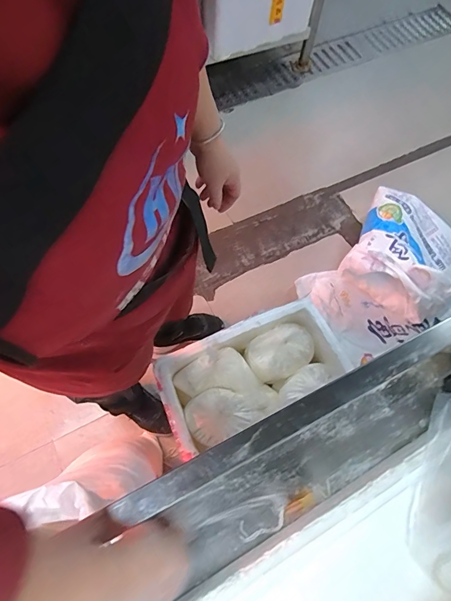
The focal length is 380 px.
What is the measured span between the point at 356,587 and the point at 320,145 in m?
1.989

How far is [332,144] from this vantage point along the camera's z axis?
2.047m

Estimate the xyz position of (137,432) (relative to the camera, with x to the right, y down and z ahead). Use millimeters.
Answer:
(-277, 416, 1202)

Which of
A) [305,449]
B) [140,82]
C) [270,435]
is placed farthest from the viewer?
[305,449]

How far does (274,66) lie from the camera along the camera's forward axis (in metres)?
2.110

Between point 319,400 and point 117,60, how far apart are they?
0.400 m

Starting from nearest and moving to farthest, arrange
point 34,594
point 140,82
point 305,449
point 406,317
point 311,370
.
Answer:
point 140,82 < point 34,594 < point 305,449 < point 311,370 < point 406,317

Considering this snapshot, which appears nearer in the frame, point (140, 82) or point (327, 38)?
point (140, 82)

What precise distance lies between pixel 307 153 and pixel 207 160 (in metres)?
1.590

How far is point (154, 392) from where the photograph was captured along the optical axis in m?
1.260

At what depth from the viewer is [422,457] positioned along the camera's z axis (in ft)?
1.502

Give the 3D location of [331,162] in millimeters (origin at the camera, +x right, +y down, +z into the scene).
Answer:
(561, -734, 2028)

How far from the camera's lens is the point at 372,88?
7.127 ft

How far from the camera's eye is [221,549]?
459mm

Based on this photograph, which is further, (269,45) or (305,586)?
(269,45)

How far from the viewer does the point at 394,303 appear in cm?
139.6

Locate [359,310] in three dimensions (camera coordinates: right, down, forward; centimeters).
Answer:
(49.3, 3.6, 140.5)

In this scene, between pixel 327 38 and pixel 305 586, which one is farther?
pixel 327 38

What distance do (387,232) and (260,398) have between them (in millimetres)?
756

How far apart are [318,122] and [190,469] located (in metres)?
2.054

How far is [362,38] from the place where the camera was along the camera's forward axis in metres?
2.239

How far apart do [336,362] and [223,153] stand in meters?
0.657

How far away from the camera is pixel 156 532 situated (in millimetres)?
390
